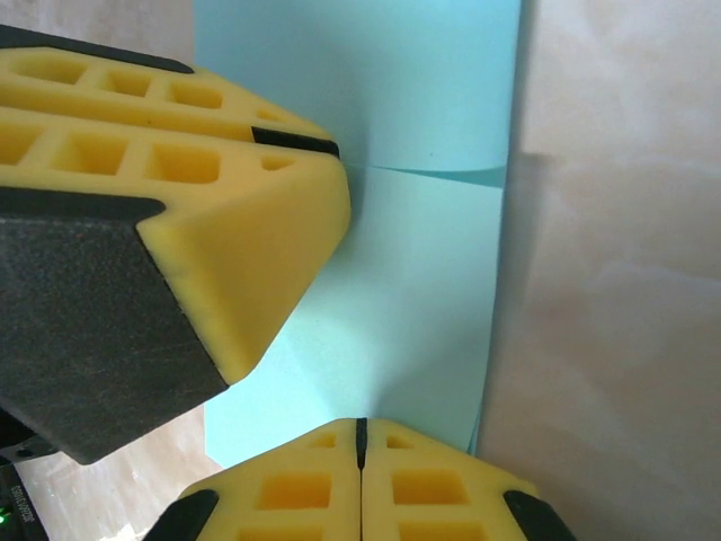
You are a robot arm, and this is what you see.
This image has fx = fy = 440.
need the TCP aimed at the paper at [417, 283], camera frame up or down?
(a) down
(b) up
b
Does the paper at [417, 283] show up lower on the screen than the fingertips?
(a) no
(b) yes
a
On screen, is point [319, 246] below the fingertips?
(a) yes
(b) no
b
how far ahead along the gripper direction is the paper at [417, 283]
0.6 centimetres
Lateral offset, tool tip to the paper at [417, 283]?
right by 1.0 centimetres
